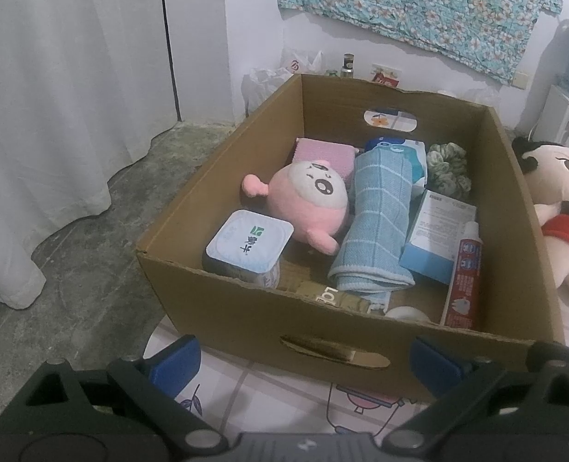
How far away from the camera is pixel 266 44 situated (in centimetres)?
149.2

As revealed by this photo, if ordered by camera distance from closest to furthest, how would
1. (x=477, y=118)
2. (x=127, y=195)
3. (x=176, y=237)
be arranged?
1. (x=176, y=237)
2. (x=477, y=118)
3. (x=127, y=195)

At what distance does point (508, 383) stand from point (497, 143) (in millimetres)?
360

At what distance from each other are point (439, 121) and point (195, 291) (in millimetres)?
407

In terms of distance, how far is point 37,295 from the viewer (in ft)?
2.655

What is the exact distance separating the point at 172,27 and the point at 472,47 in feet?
4.615

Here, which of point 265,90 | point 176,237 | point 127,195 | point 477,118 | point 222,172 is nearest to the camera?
point 176,237

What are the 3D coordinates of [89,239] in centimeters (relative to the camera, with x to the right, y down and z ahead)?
(-62.6, 1.7, 97.7)

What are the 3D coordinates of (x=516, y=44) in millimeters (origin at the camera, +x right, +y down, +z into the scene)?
(1141, -971, 1250)

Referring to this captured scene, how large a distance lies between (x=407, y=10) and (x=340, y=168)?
1457 mm

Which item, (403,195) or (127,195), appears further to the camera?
(127,195)

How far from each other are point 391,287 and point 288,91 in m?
0.293

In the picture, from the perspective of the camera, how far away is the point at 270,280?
30.1cm

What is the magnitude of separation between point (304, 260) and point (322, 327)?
165mm

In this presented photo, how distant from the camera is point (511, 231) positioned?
26.0 cm

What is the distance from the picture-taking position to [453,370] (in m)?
0.097

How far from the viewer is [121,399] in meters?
0.070

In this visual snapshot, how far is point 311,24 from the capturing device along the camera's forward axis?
156.9 centimetres

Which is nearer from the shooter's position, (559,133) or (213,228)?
(213,228)

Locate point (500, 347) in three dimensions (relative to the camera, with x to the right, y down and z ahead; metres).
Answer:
(0.119, 0.063, 0.155)

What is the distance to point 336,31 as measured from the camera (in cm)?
156.2

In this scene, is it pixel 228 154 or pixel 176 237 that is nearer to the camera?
pixel 176 237

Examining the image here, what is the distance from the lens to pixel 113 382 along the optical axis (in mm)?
72
